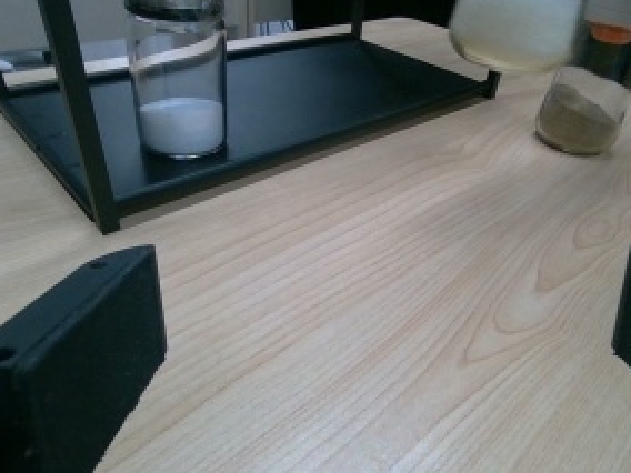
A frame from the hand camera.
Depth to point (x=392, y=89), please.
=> The distance between the camera and point (x=392, y=89) comes out to 466 millimeters.
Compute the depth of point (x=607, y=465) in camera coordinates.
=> The camera sees point (x=607, y=465) at a depth of 169 millimeters.
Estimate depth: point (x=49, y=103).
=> Point (x=49, y=103) has a depth from the camera of 391 millimeters.
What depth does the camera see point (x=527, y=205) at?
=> From the viewpoint of this photo, point (x=527, y=205) is 319 millimeters away.
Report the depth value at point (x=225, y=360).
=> The distance between the camera and point (x=225, y=360) comes out to 200 millimeters.
